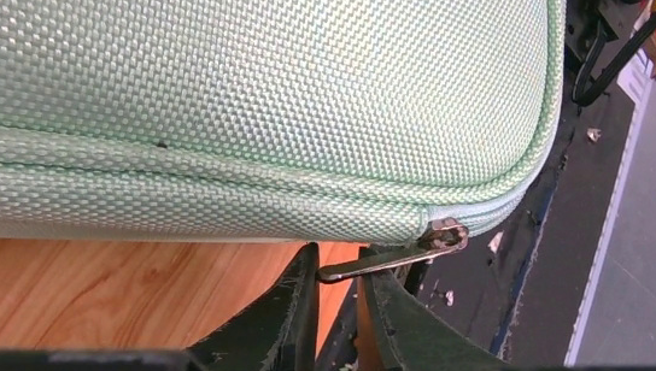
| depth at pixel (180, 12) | 9.3 cm |
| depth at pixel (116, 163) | 8.7 cm |
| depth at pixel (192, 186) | 9.4 cm |
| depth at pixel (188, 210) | 9.4 cm |
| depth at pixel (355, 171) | 11.1 cm |
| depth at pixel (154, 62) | 9.1 cm |
